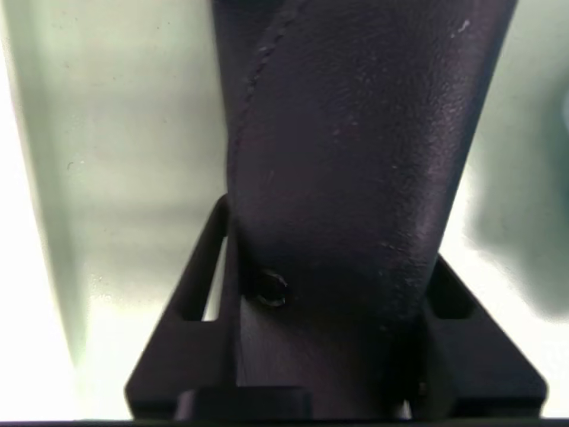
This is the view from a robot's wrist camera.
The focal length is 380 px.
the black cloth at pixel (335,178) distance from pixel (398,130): 1.6 cm
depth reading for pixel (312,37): 7.8 cm
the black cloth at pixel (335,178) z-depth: 8.5 cm
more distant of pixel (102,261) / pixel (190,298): pixel (102,261)
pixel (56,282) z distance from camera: 14.1 cm
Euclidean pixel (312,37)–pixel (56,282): 12.8 cm
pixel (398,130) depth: 7.8 cm
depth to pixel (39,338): 14.9 cm
